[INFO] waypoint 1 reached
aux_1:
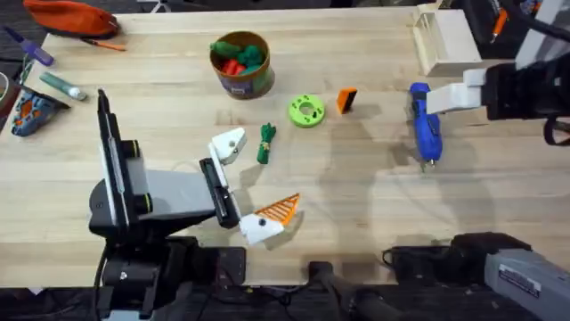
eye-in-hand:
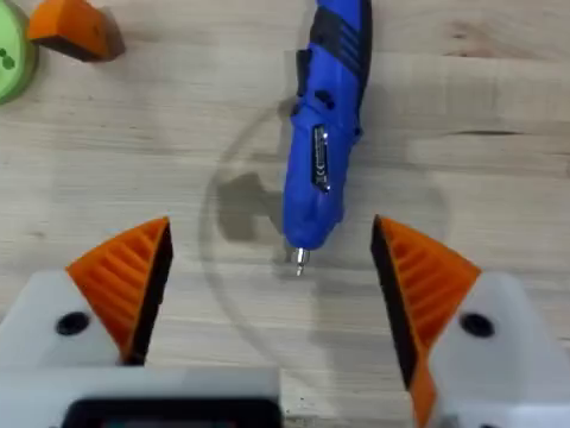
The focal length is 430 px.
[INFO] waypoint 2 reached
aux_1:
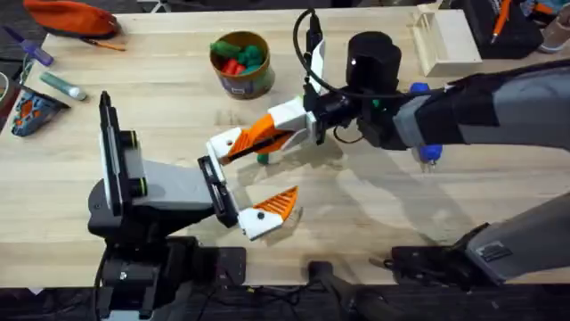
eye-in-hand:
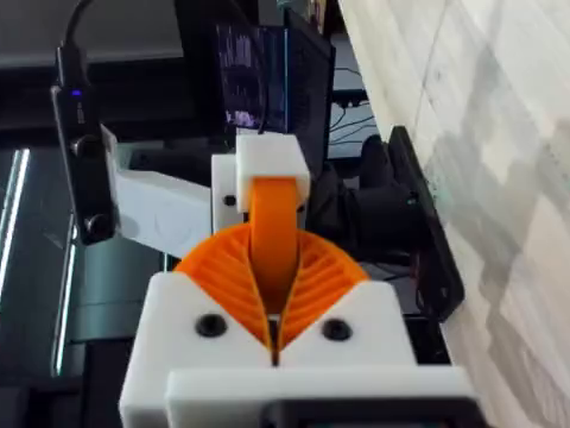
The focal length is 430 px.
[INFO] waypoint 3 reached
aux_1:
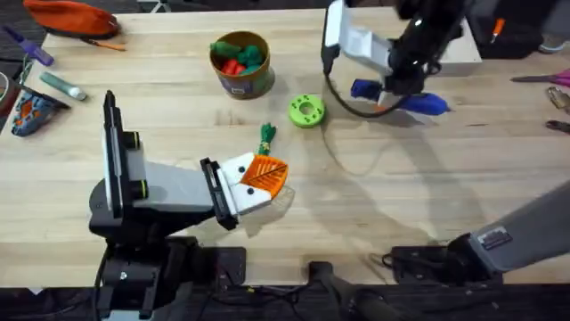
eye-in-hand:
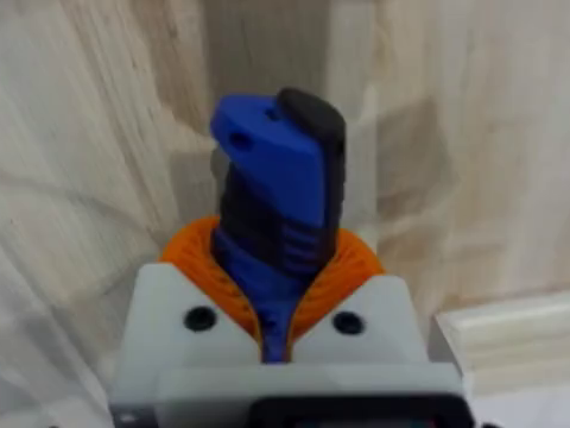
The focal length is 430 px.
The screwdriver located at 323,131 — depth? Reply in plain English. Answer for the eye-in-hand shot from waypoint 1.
Roughly 31.6 centimeters from the viewpoint.
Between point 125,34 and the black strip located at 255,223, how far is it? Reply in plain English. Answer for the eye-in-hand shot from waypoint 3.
~11.4 centimeters
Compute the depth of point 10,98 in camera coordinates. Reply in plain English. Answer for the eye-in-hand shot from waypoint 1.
It's roughly 34.3 centimeters from the lens.
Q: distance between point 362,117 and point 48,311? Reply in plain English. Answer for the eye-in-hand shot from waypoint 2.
They're about 229.5 centimeters apart.
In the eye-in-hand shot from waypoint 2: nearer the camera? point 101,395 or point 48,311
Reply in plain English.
Point 101,395.
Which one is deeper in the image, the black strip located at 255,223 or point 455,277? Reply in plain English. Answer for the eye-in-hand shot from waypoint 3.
Point 455,277, I'd say.
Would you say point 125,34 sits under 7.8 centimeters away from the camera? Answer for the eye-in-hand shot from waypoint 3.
No.
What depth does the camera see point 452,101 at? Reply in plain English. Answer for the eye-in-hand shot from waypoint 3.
It's about 23.7 centimeters away.
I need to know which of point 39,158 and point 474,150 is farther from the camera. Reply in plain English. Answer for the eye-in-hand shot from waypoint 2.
Point 39,158 sits farther back.
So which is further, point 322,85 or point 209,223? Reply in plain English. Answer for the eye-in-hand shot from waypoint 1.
Looks like point 209,223.
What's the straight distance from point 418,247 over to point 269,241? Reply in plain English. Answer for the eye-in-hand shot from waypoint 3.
About 17.1 centimeters apart.
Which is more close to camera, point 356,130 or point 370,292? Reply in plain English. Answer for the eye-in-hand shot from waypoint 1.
I'd say point 356,130.
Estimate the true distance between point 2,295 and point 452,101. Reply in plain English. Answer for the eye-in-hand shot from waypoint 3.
29.9 centimeters
